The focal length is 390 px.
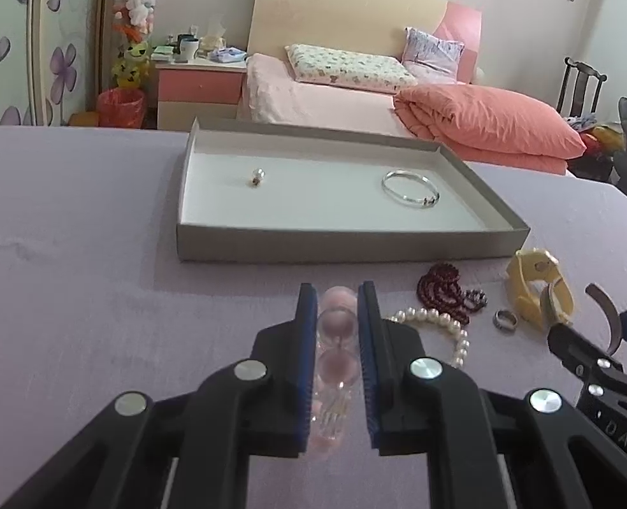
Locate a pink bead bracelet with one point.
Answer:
(338, 357)

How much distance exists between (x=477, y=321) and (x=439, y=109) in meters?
1.196

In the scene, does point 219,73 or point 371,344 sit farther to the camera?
point 219,73

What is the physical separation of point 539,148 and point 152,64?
1.859m

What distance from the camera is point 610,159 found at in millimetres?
1850

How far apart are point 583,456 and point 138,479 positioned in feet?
0.254

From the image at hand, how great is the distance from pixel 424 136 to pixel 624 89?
207.7cm

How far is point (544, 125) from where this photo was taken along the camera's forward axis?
1.267 meters

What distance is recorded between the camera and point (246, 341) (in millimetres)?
241

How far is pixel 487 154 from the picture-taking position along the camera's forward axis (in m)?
1.278

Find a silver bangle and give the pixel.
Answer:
[411,188]

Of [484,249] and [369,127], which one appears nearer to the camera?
[484,249]

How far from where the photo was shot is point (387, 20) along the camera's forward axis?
6.481 ft

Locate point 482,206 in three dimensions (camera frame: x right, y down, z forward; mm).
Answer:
(193, -52, 416)

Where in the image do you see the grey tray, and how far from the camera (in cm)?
(339, 243), 29.8 cm

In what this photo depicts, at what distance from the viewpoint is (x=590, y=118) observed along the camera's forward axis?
6.800 feet

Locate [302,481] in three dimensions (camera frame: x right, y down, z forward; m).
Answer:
(-0.007, 0.116, 0.175)

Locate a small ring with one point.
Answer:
(257, 177)

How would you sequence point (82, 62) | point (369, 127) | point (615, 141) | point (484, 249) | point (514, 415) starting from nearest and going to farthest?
point (514, 415) → point (484, 249) → point (369, 127) → point (82, 62) → point (615, 141)

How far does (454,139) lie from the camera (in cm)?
123.4

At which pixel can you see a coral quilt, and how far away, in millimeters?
(492, 125), 1216 millimeters

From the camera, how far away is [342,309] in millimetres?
121
